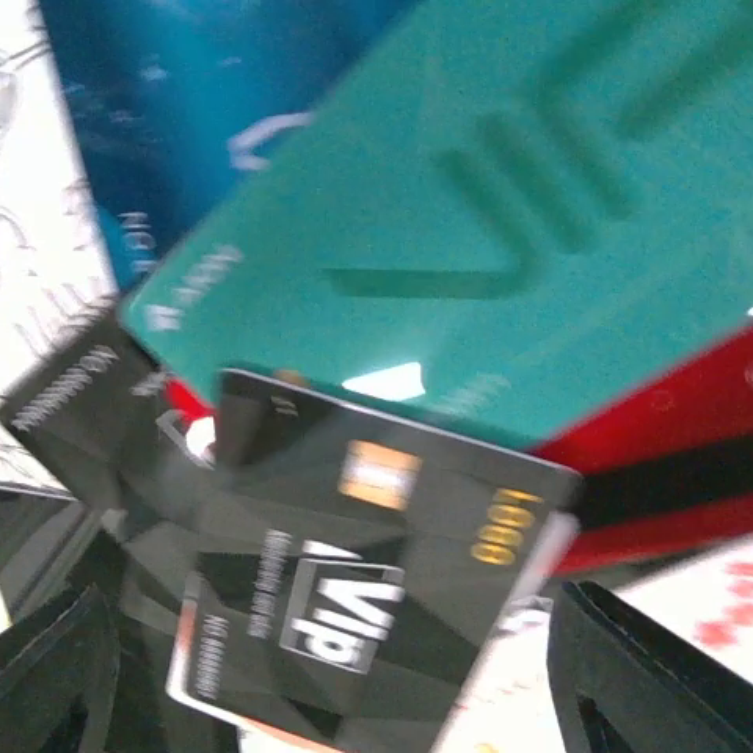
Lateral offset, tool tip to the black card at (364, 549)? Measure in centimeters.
right 0.4
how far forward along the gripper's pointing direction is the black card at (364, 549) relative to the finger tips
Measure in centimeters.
2.0
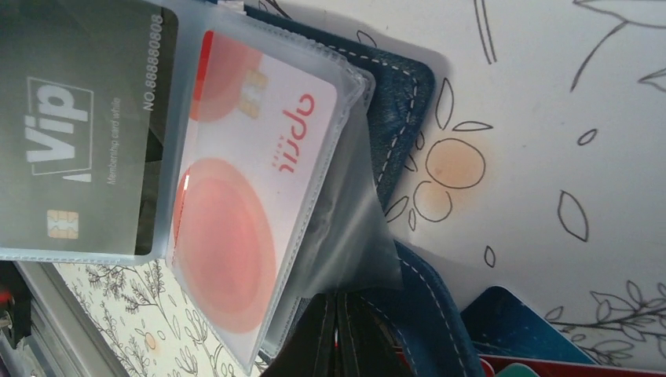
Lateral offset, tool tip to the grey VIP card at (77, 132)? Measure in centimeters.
left 7.5
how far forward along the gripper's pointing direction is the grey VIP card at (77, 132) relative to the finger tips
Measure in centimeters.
1.9
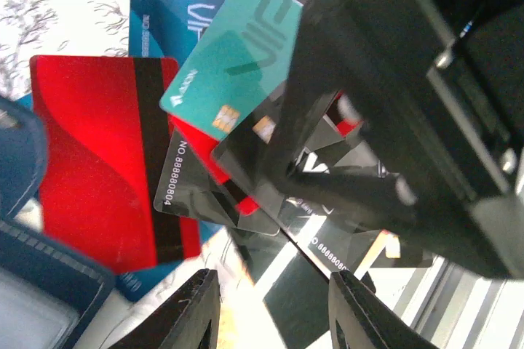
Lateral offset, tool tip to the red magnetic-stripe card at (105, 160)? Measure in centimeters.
left 6.6
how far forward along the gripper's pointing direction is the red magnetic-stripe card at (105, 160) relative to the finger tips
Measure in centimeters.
3.9
